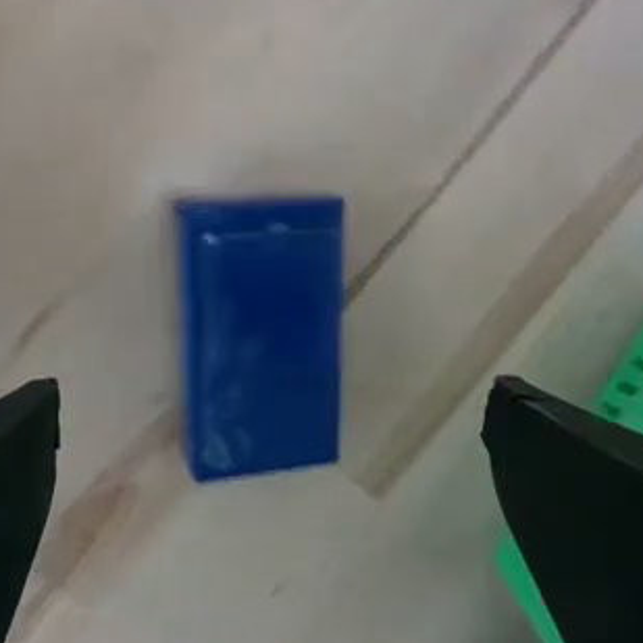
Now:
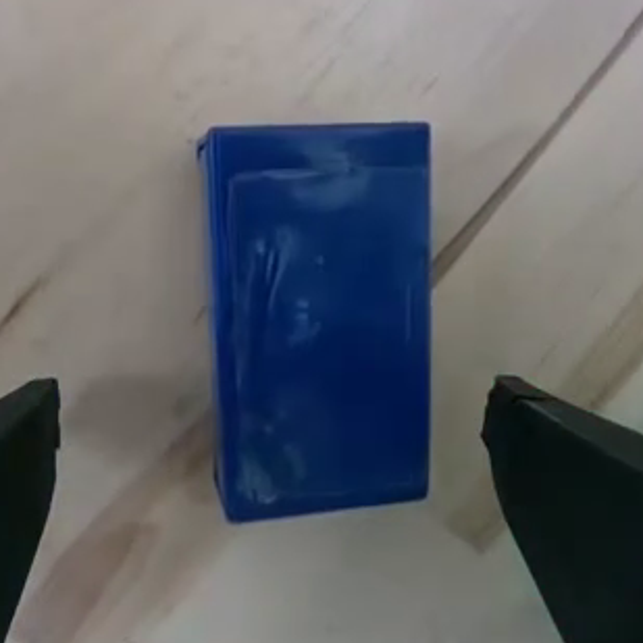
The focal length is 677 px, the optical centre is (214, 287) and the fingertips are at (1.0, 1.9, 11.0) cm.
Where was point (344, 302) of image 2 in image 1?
[281, 325]
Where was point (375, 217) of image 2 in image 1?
[304, 265]
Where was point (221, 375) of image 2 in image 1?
[192, 379]
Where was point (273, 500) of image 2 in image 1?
[227, 466]
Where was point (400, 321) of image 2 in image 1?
[321, 337]
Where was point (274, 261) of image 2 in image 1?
[230, 297]
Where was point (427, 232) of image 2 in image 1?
[341, 274]
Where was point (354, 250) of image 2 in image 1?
[289, 288]
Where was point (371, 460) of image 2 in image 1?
[298, 436]
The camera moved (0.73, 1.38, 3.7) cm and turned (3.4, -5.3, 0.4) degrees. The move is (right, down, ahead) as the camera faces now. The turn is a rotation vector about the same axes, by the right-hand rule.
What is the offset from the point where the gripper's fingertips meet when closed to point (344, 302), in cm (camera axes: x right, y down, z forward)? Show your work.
Match in image 1: (281, 325)
Lens distortion: small
Corrected for the turn = (281, 325) rotated by (-3.4, 5.3, -0.4) degrees = (346, 366)
Disparity in y = 366 - 302 = 64 px
Pixels from centre = 366 - 287 = 79 px
Depth = (focal length · move down - pixels from centre · move ahead) / disparity = (677 · 1.38 - 79 · 3.7) / 64 = (934.26 - 292.3) / 64 = 641.96 / 64 = 10.0 cm
Right of the camera = (x - centre x) · depth / focal length = (344 - 214) · 10.0 / 677 = 1.9 cm
Down from the camera = (y - centre y) · depth / focal length = (302 - 287) · 10.0 / 677 = 0.2 cm
Offset = (right, down, depth) - fingertips = (1.9, 0.2, 10.0) - (1.0, 1.9, 11.0) = (0.9, -1.7, -1.0) cm
Would closing now pinch that exact spot? no
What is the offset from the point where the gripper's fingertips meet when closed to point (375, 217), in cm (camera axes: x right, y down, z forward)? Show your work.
Match in image 1: (304, 265)
Lens distortion: small
Corrected for the turn = (304, 265) rotated by (-3.4, 5.3, -0.4) degrees = (369, 304)
Disparity in y = 304 - 217 = 87 px
Pixels from centre = 304 - 287 = 17 px
Depth = (focal length · move down - pixels from centre · move ahead) / disparity = (677 · 1.38 - 17 · 3.7) / 87 = (934.26 - 62.9) / 87 = 871.36 / 87 = 10.0 cm
Right of the camera = (x - centre x) · depth / focal length = (375 - 214) · 10.0 / 677 = 2.4 cm
Down from the camera = (y - centre y) · depth / focal length = (217 - 287) · 10.0 / 677 = -1.0 cm
Offset = (right, down, depth) - fingertips = (2.4, -1.0, 10.0) - (1.0, 1.9, 11.0) = (1.4, -2.9, -1.0) cm
Would closing now pinch that exact spot? no
